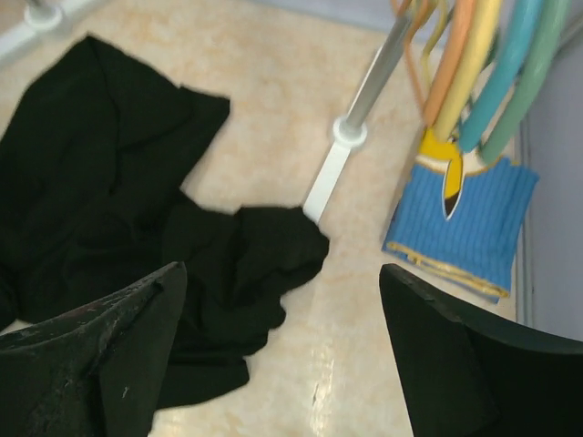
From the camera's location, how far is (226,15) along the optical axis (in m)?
0.62

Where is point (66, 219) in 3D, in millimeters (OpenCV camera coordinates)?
(-291, -2, 457)

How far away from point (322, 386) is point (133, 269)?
0.943 ft

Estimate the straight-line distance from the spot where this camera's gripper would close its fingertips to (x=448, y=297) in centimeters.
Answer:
6.7

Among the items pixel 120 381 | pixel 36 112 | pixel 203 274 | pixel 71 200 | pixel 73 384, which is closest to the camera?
pixel 73 384

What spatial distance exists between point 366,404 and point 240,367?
0.18 metres

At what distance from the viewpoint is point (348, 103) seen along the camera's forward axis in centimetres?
59.6

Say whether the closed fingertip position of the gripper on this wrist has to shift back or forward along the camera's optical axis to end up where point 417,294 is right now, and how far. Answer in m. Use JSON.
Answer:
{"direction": "back", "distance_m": 0.041}

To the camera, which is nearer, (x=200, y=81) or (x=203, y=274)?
(x=203, y=274)

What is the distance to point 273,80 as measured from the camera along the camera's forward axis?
593mm

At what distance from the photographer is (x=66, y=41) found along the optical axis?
56.9 cm

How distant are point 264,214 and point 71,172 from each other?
0.27 m

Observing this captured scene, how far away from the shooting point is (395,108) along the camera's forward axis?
0.60m

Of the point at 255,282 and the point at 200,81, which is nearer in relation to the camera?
the point at 255,282

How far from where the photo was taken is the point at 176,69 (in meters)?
0.58

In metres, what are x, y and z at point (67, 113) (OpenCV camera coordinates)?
(-0.322, -0.156, 0.508)

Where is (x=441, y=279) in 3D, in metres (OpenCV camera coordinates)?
(0.222, 0.085, 0.526)

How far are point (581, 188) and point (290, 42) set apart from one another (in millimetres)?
505

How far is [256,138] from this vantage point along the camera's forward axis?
1.833 feet

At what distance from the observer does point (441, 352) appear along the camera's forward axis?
93 millimetres

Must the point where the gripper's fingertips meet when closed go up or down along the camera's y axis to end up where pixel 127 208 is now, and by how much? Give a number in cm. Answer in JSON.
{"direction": "up", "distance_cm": 3.7}

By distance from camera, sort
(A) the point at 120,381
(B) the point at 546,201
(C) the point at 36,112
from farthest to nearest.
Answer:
(B) the point at 546,201, (C) the point at 36,112, (A) the point at 120,381

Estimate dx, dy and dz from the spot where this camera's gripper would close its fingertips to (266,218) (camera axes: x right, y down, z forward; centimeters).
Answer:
(-2.8, -2.4, 31.4)

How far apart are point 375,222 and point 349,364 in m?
0.21

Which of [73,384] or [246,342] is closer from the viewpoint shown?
[73,384]

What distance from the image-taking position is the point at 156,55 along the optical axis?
581 millimetres

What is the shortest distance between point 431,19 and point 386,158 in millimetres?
292
